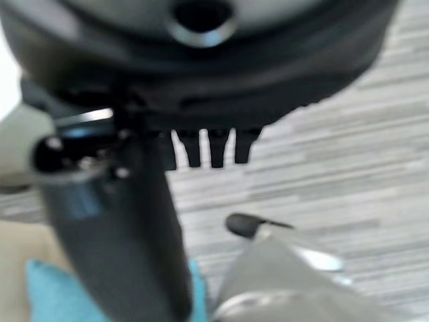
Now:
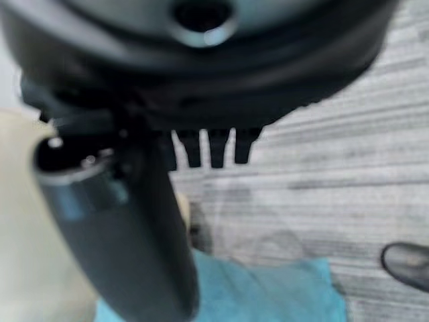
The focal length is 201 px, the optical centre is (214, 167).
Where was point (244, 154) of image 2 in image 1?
on the gripper
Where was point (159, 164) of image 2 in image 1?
on the gripper
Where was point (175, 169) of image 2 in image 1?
on the gripper
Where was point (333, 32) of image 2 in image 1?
on the gripper
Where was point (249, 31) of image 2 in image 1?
on the gripper
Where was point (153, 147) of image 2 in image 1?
on the gripper
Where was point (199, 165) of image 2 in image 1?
on the gripper
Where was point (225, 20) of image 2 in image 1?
on the gripper
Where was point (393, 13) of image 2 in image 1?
on the gripper
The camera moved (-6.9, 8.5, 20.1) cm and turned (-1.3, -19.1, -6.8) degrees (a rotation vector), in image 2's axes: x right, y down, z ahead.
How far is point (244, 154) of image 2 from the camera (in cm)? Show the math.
In image 1: it moves with the camera, so can't triangulate
Depth by eye ≈ 15.7 cm
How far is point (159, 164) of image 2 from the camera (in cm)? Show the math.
In image 1: it moves with the camera, so can't triangulate
Depth by eye ≈ 7.1 cm
